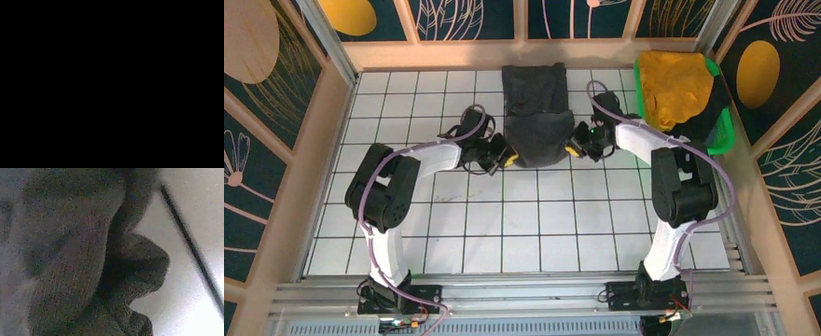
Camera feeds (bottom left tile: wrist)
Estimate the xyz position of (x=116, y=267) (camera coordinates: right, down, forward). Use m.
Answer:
(0.002, 0.006, 0.117)

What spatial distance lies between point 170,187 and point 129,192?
14mm

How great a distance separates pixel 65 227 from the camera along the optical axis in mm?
110

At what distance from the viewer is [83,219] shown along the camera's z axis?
10.9 cm

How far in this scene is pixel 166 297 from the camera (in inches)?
5.12

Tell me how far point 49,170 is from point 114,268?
4.1 cm

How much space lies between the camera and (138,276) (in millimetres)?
116

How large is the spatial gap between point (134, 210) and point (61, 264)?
0.108 feet

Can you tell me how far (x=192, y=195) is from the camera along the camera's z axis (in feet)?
0.341

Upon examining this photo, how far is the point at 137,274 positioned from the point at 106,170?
0.124 ft

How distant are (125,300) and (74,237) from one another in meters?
0.027

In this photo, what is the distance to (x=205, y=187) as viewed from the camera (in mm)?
100

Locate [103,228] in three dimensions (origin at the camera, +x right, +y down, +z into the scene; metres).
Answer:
(-0.003, -0.008, 0.108)

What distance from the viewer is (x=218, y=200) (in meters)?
0.099

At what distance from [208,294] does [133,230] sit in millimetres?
37

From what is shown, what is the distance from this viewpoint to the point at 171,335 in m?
0.138

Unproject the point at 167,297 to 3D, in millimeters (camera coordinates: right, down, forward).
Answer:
(23, 18, 130)

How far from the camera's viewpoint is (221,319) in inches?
4.64
